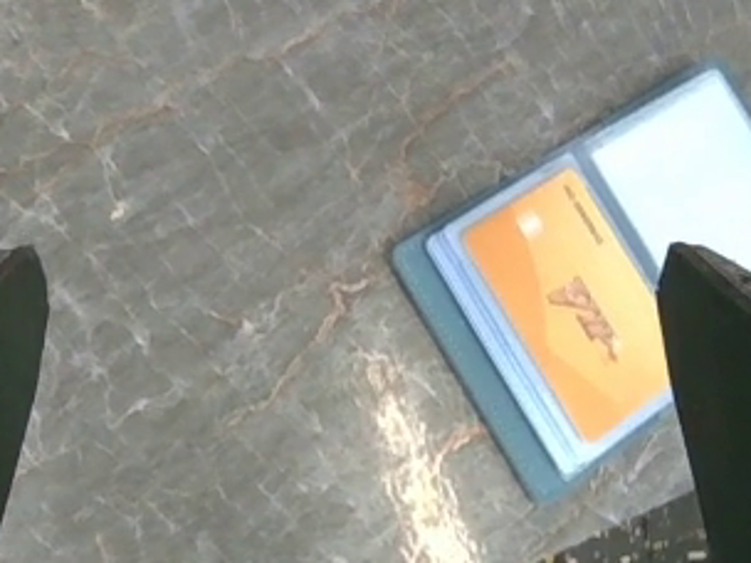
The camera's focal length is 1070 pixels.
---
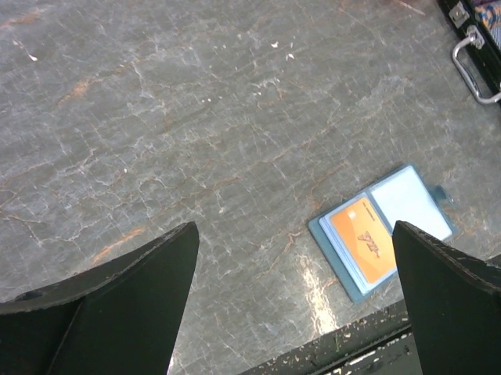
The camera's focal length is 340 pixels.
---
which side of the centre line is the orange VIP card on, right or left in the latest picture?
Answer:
Right
